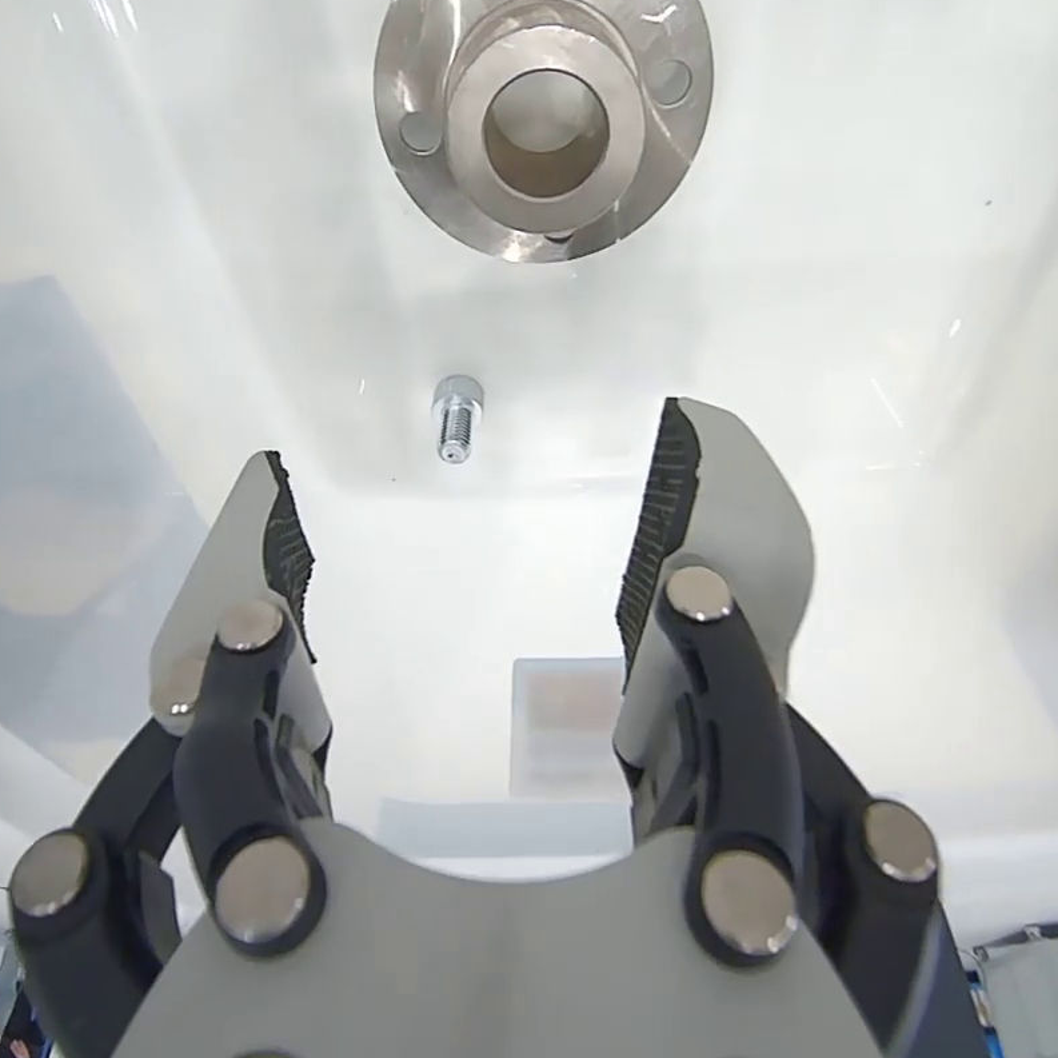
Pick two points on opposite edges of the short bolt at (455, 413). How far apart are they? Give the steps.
Actual size ≈ 2.2 cm
Edges: (443, 461), (465, 375)
Apparent size = sqrt((465 - 443)^2 + (461 - 375)^2) = 89 px
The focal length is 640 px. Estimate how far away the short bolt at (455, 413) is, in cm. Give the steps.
Depth = focal length * actual size / apparent size = 640 * 2.2 / 89 = 15.8 cm
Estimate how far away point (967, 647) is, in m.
0.23
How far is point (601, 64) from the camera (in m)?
0.09
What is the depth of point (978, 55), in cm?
10.2
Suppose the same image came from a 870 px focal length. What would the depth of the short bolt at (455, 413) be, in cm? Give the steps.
Depth = focal length * actual size / apparent size = 870 * 2.2 / 89 = 21.5 cm
